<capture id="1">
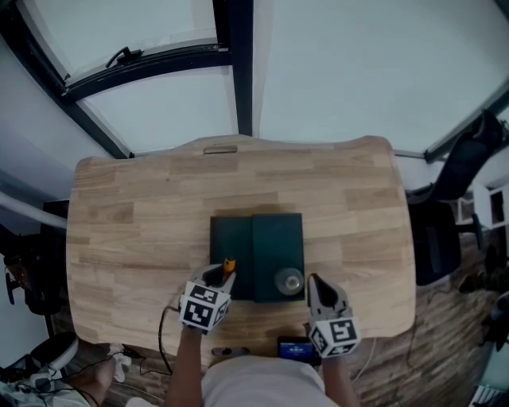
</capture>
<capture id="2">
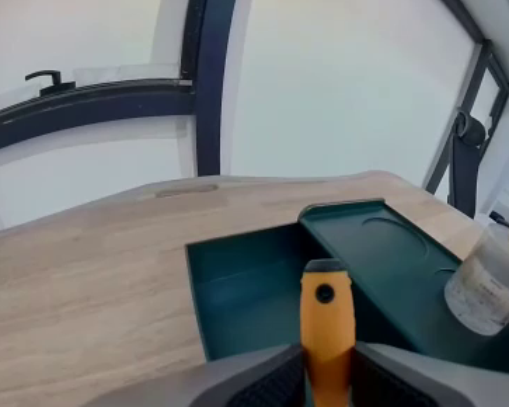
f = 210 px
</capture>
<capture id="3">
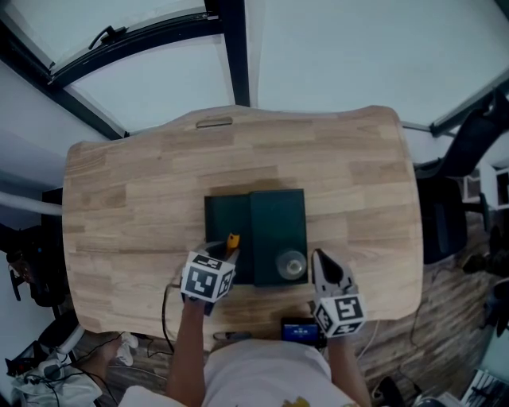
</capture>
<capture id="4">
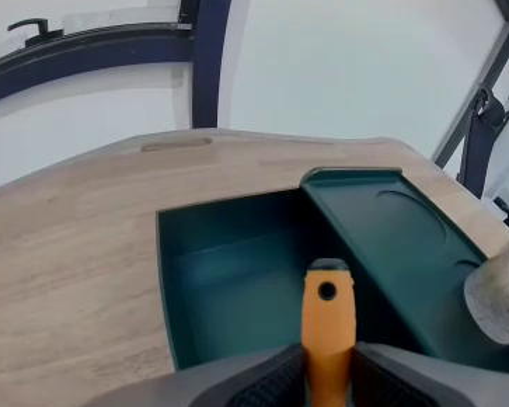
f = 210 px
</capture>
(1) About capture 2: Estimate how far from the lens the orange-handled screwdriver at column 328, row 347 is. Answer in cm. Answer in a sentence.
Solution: The range from the camera to the orange-handled screwdriver at column 328, row 347 is 8.3 centimeters.
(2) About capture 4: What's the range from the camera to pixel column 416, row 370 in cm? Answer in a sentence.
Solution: From the lens, pixel column 416, row 370 is about 4.6 centimeters away.
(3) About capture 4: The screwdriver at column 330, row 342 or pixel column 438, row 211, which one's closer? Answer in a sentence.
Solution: Pixel column 438, row 211 and the screwdriver at column 330, row 342 differ in depth, and the closer of them is the screwdriver at column 330, row 342.
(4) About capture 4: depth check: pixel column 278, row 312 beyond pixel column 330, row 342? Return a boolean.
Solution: true
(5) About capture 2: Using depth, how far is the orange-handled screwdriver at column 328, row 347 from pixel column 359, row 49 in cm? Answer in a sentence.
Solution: The distance from the orange-handled screwdriver at column 328, row 347 to pixel column 359, row 49 is 103.9 centimeters.
